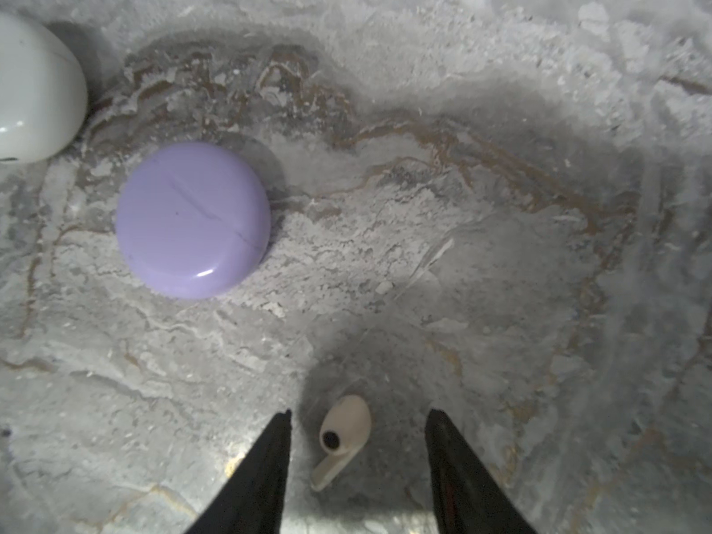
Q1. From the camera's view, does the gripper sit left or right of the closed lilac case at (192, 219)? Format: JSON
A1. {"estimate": "right"}

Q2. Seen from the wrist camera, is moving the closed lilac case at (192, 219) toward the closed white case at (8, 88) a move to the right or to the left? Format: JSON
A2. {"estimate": "left"}

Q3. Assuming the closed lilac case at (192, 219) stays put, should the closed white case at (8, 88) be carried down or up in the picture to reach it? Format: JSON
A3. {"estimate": "down"}

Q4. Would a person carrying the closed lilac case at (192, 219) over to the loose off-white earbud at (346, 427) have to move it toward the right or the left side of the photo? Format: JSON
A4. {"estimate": "right"}

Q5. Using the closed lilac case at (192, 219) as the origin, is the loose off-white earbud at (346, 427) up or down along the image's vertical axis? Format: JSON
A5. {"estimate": "down"}

